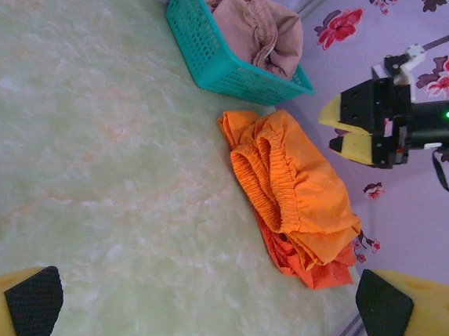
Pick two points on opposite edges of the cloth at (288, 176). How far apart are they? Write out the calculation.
True span ≈ 31.5 cm
Opposite edges: (263, 117), (335, 285)
Apparent span = √((335 - 263)² + (285 - 117)²) = 183 px
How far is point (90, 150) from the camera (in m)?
0.345
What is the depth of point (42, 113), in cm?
32.6
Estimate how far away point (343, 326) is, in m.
0.524
